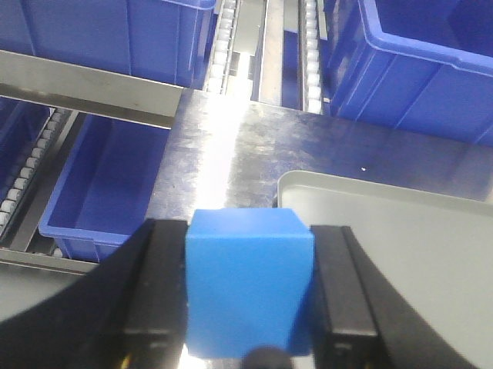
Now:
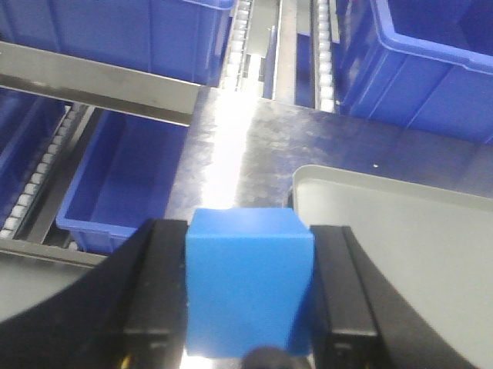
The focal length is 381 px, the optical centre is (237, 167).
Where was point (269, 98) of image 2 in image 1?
[255, 99]
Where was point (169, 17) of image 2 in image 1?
[148, 17]
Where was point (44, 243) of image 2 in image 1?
[27, 250]
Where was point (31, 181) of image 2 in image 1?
[14, 187]
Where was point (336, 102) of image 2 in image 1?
[325, 101]
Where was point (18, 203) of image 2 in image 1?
[1, 209]
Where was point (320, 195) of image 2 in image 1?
[307, 202]
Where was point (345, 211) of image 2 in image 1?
[333, 217]
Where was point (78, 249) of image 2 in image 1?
[64, 256]
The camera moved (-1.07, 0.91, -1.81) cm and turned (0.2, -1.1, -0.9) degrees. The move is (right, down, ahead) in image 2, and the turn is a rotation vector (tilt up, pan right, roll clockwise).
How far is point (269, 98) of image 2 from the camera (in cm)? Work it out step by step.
In image 1: (255, 99)
Lens distortion: small
Without the rotation = (255, 99) rotated by (-0.2, 1.1, 0.9) degrees = (263, 101)
Parallax in x = 263 - 269 = -6 px, too small to triangulate
Estimated depth ≈ 61.6 cm
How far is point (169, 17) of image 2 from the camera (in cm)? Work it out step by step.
In image 1: (148, 17)
Lens distortion: small
Without the rotation = (148, 17) rotated by (-0.2, 1.1, 0.9) degrees = (158, 18)
Parallax in x = 158 - 169 = -11 px
Pixels from centre = 158 - 237 = -79 px
Depth = (focal length × move right - pixels from centre × move ahead) / parallax = (381 × (-1.07) - (-79) × (-1.81)) / (-11) = (-407.67 - 142.99) / (-11) = -550.66 / (-11) = 50.1 cm
